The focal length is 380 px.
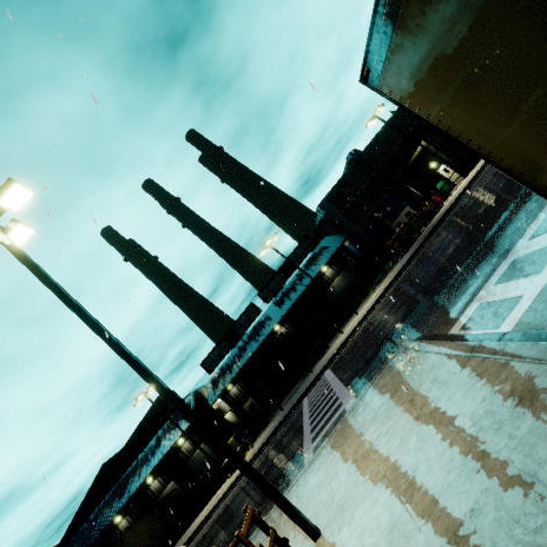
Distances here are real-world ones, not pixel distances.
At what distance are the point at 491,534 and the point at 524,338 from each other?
133 inches

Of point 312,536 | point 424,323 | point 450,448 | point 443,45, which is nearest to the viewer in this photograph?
point 443,45

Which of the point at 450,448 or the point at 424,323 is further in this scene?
the point at 424,323

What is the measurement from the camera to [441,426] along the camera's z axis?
597 cm

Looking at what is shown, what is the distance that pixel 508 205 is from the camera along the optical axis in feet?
44.6

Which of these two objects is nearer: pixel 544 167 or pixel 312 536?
pixel 544 167

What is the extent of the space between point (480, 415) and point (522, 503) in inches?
68.0

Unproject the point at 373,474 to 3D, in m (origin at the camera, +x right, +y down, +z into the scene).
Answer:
(1.78, 3.61, 6.92)

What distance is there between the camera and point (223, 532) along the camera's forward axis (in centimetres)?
1762

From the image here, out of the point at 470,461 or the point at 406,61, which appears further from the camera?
the point at 470,461

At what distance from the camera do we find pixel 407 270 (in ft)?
86.0

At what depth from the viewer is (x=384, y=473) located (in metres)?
6.53

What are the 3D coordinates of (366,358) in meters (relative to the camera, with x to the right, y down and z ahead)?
(4.04, 3.76, 16.82)

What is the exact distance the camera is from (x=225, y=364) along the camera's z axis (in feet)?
150

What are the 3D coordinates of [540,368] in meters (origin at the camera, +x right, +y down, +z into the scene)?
(3.29, 1.17, 4.80)

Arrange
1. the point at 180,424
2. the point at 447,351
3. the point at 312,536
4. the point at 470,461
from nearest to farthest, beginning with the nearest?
the point at 470,461
the point at 312,536
the point at 447,351
the point at 180,424

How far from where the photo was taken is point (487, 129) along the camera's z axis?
11.8ft

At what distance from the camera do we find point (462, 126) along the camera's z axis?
3773mm

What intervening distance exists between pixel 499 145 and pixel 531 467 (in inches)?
124

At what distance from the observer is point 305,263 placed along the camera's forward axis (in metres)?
47.8

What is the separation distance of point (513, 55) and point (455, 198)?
28425mm

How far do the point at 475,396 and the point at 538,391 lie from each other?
125 cm

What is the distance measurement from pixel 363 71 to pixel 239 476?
90.1 ft
